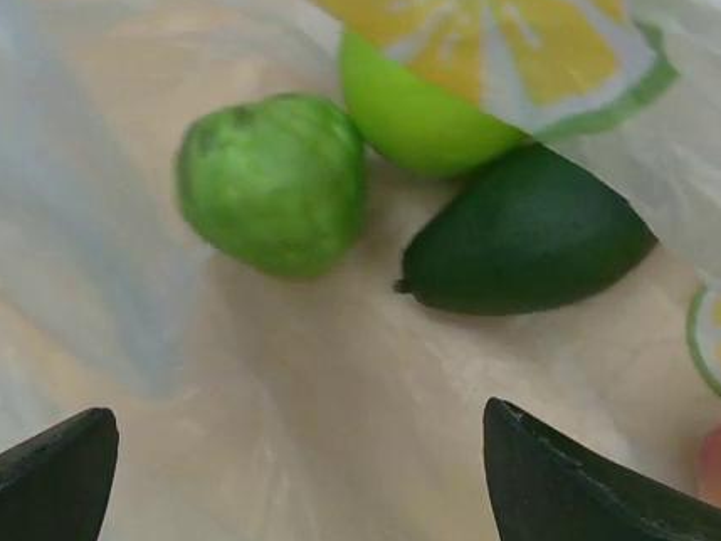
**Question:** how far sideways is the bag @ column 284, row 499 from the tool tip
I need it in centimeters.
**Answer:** 1.0 cm to the left

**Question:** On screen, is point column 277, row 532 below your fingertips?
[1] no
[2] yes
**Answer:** 2

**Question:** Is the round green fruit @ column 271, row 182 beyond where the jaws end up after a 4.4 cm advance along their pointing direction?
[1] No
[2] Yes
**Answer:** 2

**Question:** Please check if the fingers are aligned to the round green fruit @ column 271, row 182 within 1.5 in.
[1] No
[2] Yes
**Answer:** 2

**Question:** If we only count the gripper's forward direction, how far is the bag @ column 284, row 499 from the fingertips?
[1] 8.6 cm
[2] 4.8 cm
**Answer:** 2

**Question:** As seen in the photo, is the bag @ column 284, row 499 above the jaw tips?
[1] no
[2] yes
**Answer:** 1

